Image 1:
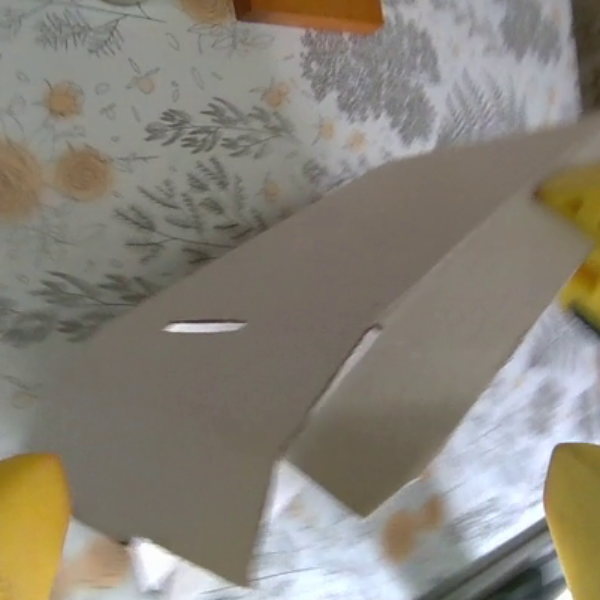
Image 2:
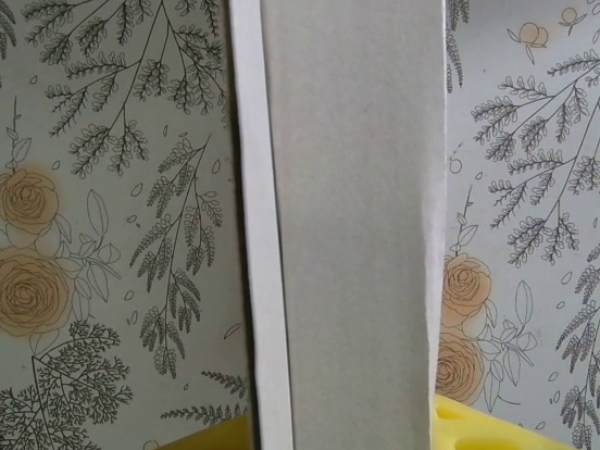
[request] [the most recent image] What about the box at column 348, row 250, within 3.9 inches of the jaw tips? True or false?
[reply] true
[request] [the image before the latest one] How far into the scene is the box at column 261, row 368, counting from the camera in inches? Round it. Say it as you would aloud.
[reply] six inches
